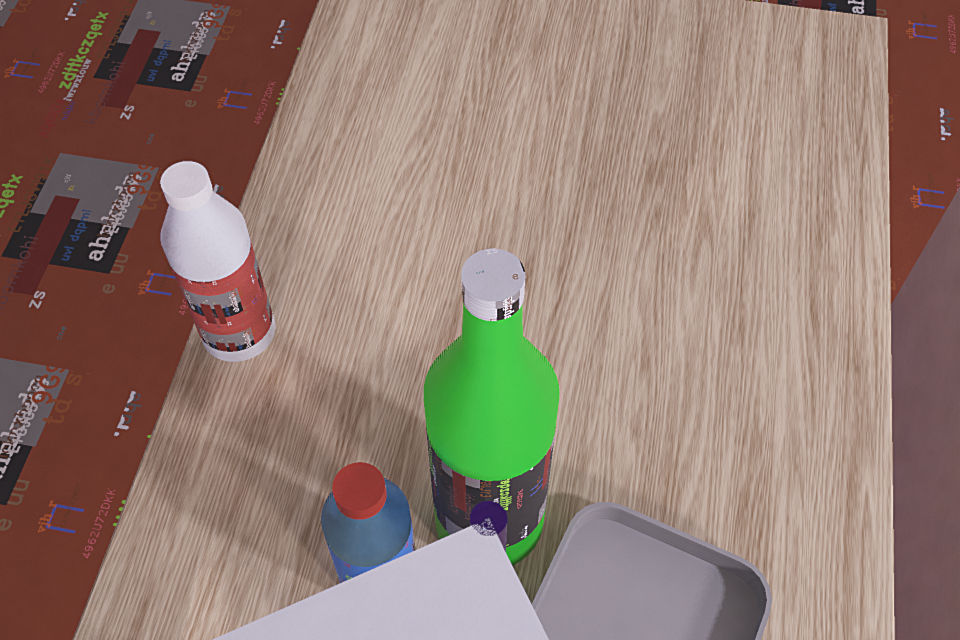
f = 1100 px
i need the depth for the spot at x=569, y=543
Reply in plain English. In this image, the depth of the spot at x=569, y=543 is roughly 0.756 metres.
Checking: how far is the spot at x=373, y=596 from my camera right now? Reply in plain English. The photo places the spot at x=373, y=596 at a depth of 0.229 metres.
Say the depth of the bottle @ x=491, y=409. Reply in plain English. The distance between the lens and the bottle @ x=491, y=409 is 0.574 metres.
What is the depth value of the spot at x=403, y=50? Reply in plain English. From where the picture was taken, the spot at x=403, y=50 is about 1.012 metres away.
